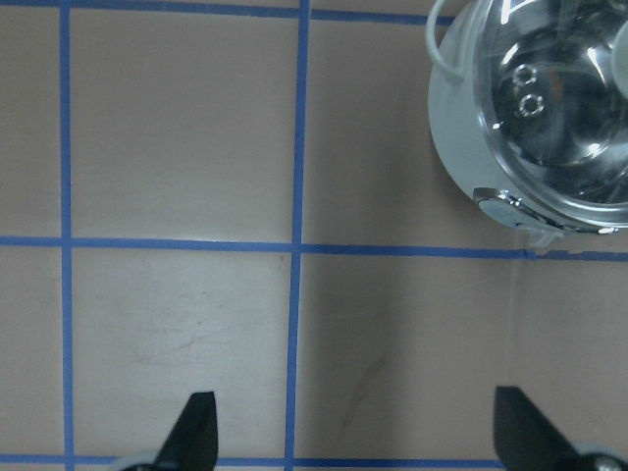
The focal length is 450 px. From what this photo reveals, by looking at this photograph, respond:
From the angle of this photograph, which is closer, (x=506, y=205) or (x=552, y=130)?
(x=506, y=205)

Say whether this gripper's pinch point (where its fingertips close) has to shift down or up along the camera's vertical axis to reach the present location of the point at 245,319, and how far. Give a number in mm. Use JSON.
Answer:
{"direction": "down", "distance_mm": 33}

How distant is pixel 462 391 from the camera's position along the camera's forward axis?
50.4 cm

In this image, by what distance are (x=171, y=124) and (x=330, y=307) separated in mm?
255

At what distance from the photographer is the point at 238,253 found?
0.483 m

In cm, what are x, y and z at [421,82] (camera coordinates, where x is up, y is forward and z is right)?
(15.8, 47.2, 10.7)

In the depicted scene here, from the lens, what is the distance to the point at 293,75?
18.40 inches

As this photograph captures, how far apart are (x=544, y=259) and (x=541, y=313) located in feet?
0.197

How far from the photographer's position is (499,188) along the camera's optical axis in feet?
1.223

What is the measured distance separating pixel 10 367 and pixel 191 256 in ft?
0.758

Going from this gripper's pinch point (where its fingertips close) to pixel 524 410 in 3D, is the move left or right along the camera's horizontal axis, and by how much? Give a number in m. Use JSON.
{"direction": "right", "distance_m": 0.046}

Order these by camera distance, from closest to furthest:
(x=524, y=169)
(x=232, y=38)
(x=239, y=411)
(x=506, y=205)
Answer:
(x=524, y=169)
(x=506, y=205)
(x=232, y=38)
(x=239, y=411)

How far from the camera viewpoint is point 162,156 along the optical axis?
47.1cm

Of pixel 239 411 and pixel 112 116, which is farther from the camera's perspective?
pixel 239 411

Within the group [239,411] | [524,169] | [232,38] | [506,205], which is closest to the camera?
[524,169]

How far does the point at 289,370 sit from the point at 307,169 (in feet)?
0.718

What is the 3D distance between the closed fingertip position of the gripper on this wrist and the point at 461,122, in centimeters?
28.0

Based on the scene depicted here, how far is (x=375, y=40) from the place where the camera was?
1.531ft

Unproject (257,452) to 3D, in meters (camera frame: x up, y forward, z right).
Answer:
(-0.242, 0.504, -0.067)

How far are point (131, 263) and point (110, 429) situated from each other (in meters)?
0.186

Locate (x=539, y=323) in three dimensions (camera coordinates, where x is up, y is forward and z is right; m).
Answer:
(-0.098, 0.499, 0.243)

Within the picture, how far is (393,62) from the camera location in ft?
1.539

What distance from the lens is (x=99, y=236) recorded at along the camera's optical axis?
18.75 inches

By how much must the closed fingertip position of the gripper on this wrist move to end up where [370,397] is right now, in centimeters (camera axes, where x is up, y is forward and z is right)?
(-12.2, 34.1, 4.6)

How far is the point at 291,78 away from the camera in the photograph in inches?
18.41

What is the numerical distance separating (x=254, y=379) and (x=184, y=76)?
1.078 ft

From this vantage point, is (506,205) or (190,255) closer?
(506,205)
